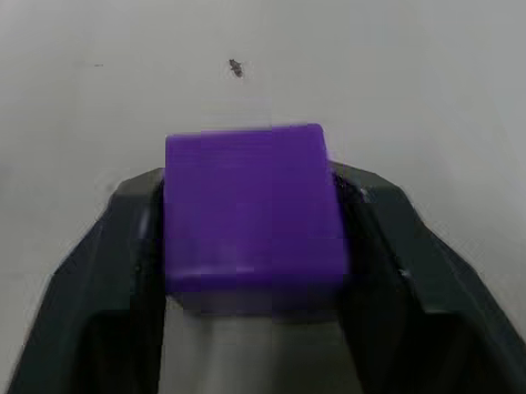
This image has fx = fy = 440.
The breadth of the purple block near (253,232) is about 29 mm.
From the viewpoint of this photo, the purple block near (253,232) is 72 mm away.
